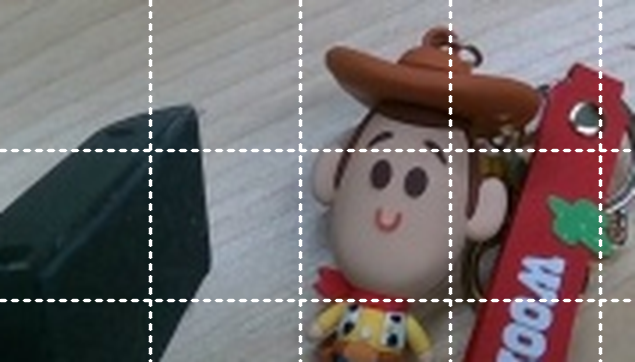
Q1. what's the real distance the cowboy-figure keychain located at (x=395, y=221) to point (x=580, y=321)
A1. 0.045 m

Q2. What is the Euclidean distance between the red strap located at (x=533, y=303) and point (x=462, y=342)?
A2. 0.016 m

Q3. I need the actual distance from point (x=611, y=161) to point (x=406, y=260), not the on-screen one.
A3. 0.049 m

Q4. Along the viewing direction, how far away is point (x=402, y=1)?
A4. 0.180 m

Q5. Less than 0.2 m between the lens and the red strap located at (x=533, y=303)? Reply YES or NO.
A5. YES

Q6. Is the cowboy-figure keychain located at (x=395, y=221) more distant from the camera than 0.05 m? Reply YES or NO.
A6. YES

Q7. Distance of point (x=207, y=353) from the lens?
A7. 0.147 m

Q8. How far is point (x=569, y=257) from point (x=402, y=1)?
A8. 0.074 m

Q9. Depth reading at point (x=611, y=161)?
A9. 0.149 m

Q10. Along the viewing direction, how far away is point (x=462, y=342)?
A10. 0.146 m

